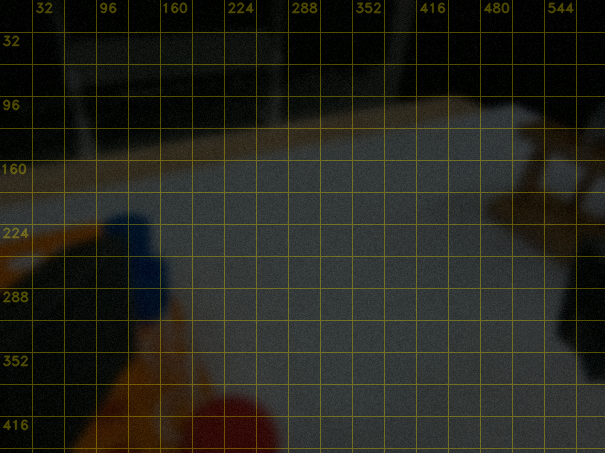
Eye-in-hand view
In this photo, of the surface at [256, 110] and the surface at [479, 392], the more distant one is the surface at [256, 110].
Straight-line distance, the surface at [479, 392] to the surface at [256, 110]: 1.92 metres.
